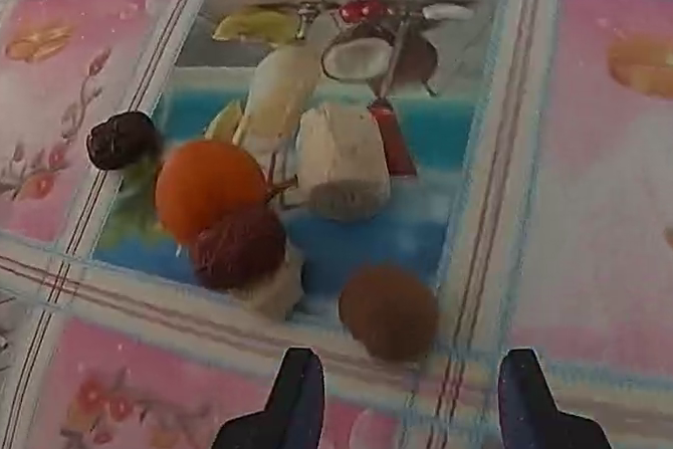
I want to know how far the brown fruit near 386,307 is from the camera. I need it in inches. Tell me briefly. The camera sees the brown fruit near 386,307 at a depth of 5.9 inches.
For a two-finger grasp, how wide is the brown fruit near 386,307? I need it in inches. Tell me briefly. The width across the brown fruit near 386,307 works out to 1.1 inches.
